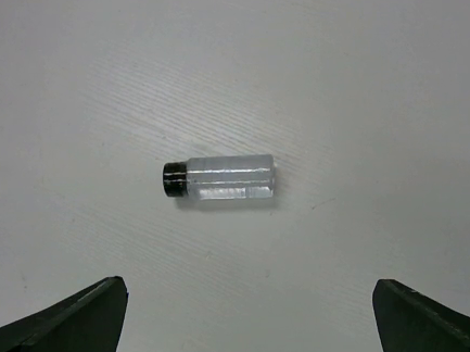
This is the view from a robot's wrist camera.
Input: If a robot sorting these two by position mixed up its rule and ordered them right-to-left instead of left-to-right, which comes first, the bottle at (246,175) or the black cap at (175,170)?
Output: the bottle
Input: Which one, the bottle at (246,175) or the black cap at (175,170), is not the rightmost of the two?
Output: the black cap
